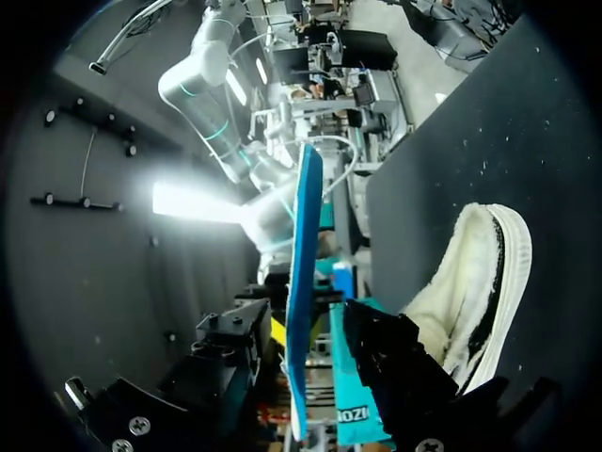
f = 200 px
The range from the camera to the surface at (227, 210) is three hundred centimetres.
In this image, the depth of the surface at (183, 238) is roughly two hundred eighty-five centimetres.
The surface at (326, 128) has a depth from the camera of three hundred fifty-eight centimetres.
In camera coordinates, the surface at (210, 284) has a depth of three hundred fifty-nine centimetres.
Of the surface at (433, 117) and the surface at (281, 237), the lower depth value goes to the surface at (433, 117).
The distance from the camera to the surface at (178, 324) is two hundred fifty-seven centimetres.
